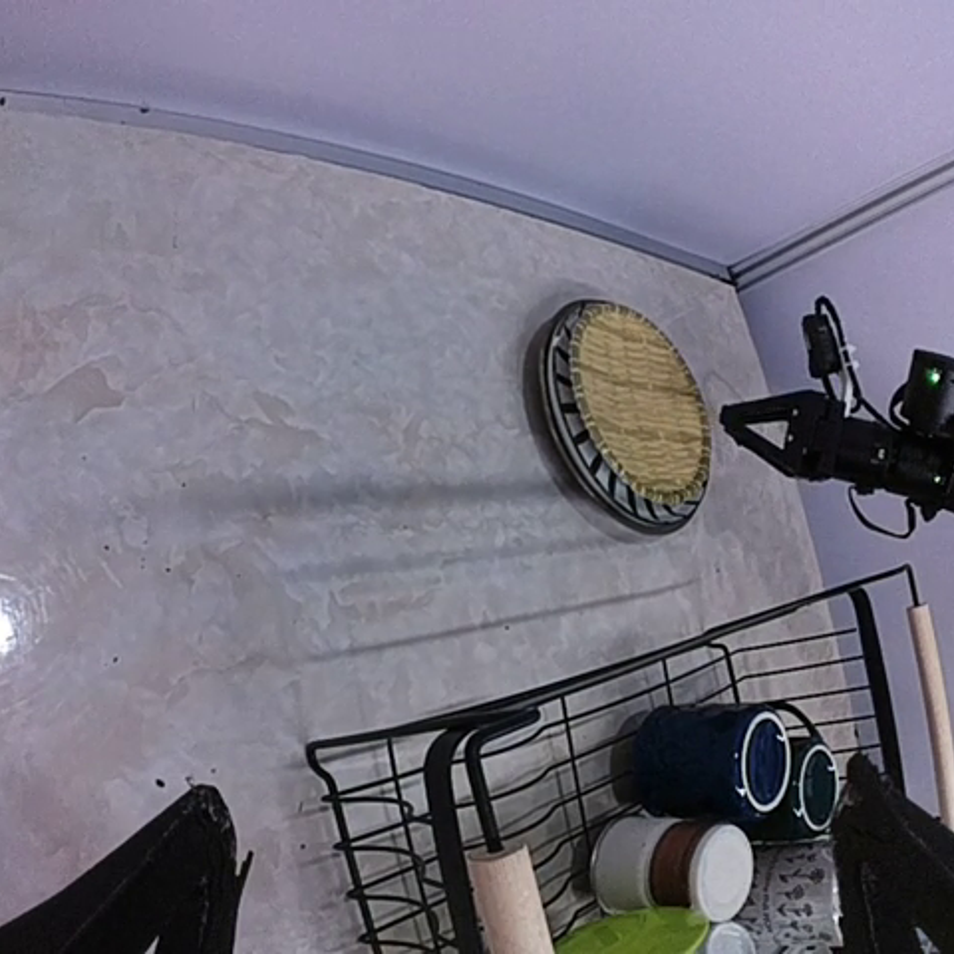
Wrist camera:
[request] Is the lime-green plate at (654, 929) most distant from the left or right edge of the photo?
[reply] left
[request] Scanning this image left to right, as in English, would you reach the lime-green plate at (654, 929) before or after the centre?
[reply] after
